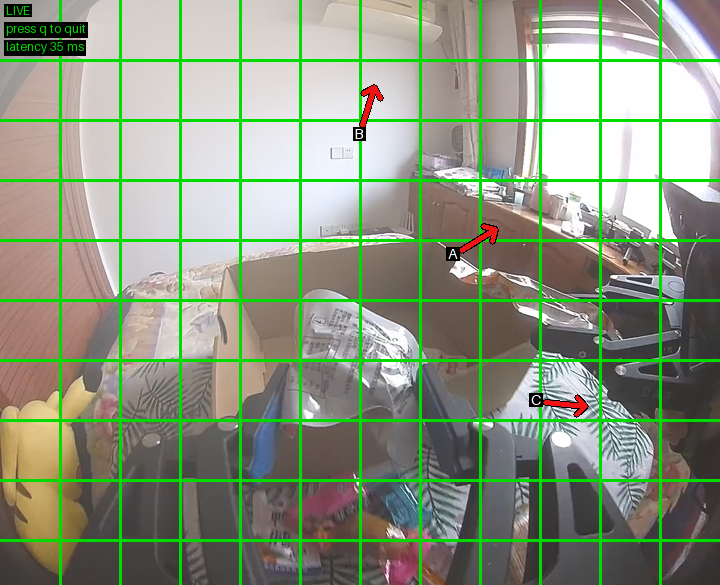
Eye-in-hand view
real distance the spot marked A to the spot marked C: 1.38 m.
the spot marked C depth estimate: 0.27 m.
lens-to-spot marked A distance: 1.44 m.
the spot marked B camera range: 1.59 m.
